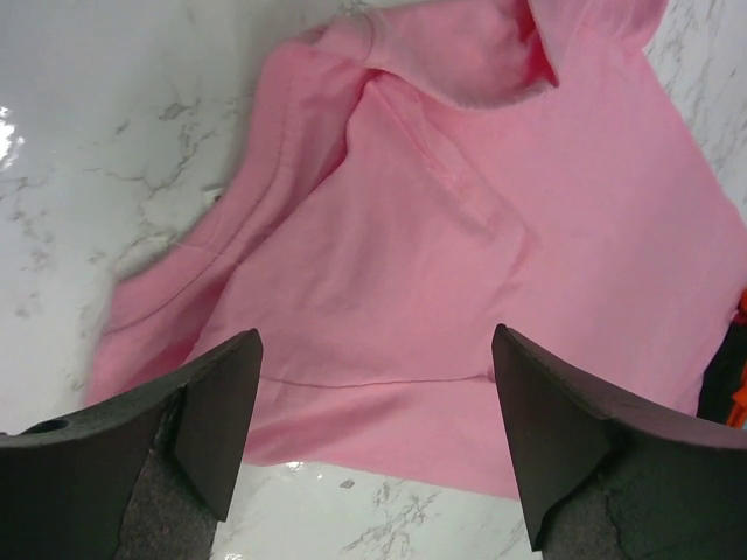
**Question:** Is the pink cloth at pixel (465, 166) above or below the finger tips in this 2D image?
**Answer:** In the 2D image, the pink cloth at pixel (465, 166) is above the finger tips.

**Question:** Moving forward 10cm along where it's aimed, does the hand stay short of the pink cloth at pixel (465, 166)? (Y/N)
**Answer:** Y

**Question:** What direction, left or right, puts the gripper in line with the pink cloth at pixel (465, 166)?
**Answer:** Hmm, right.

